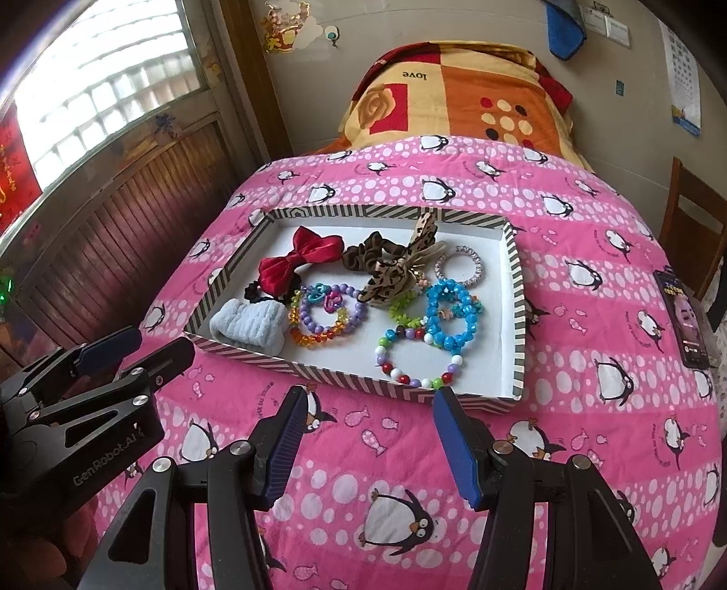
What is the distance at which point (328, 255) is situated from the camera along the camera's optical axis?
12.12 inches

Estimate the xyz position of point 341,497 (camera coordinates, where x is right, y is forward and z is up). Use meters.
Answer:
(-0.018, 0.181, -0.132)

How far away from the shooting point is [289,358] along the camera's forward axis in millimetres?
261

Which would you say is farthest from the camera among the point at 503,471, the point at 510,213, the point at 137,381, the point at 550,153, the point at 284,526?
the point at 550,153

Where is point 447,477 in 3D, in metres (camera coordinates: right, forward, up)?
(0.060, 0.179, -0.115)

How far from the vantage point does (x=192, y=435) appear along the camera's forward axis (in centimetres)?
22.4

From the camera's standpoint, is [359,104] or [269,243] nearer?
[269,243]

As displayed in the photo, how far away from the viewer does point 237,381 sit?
0.26 m

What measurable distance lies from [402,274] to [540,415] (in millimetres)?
186

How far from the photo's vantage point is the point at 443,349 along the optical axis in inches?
9.49

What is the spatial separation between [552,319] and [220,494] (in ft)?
0.97

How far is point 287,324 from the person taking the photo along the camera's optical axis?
0.27 meters

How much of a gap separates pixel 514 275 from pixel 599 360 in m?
0.13

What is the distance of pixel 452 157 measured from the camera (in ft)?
1.36

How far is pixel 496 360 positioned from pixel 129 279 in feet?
2.02

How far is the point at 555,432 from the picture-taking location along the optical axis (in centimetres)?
17.8

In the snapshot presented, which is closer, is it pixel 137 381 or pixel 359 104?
pixel 137 381
